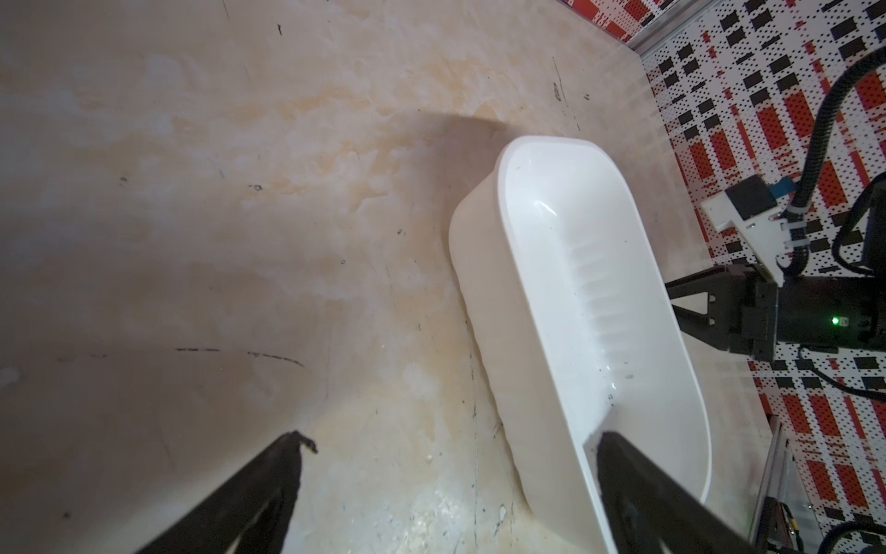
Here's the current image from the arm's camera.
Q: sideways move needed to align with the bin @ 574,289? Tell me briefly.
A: To line the gripper up with the bin @ 574,289, it needs to move 12.0 centimetres right.
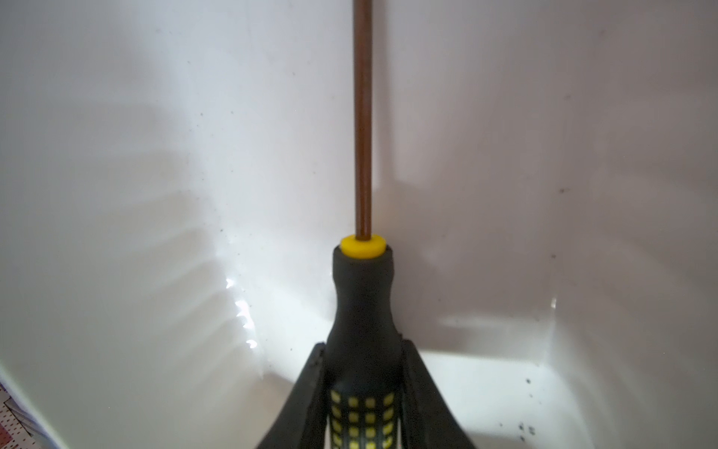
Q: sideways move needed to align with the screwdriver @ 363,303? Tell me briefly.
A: To line the gripper up with the screwdriver @ 363,303, it needs to move 0.1 centimetres right.
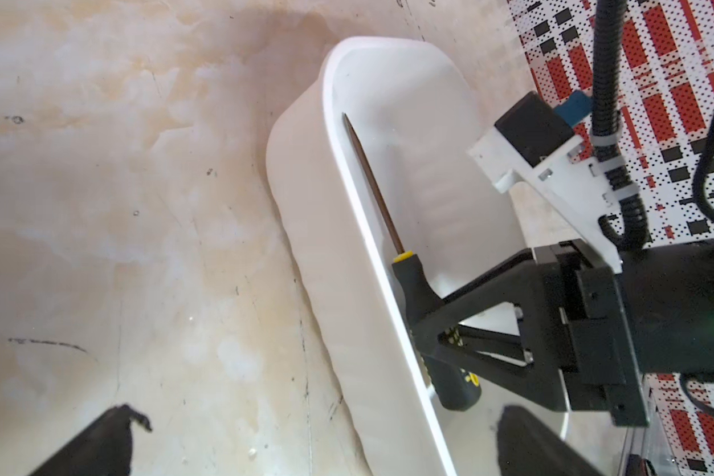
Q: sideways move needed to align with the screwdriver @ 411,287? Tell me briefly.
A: To line the gripper up with the screwdriver @ 411,287, it needs to move 6.4 centimetres right.
